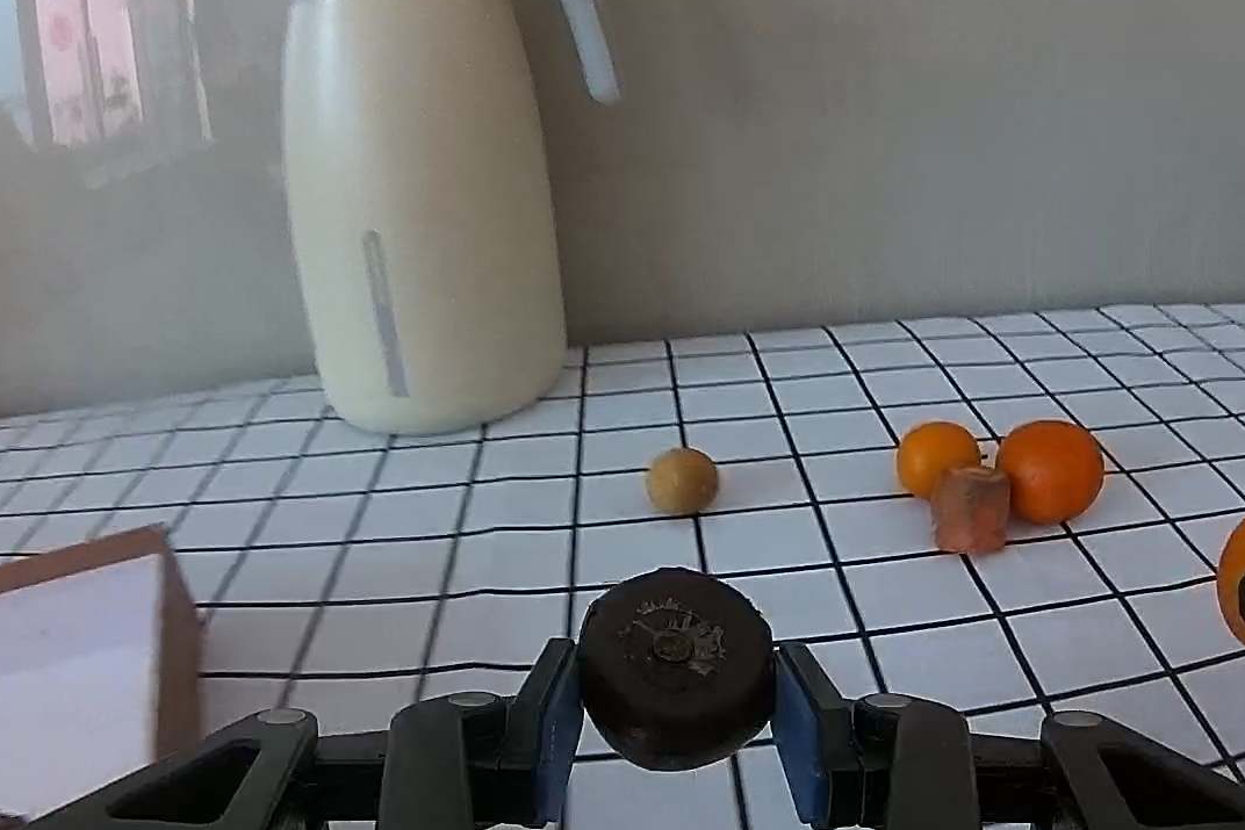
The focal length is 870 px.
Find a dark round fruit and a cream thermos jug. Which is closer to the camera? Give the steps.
Dark round fruit: at (676, 666), depth ≈ 13.2 cm
Cream thermos jug: at (418, 185), depth ≈ 36.2 cm
Depths: 13.2 < 36.2
Answer: dark round fruit
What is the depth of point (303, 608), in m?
0.30
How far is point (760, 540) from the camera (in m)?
0.33
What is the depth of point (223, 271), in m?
0.48
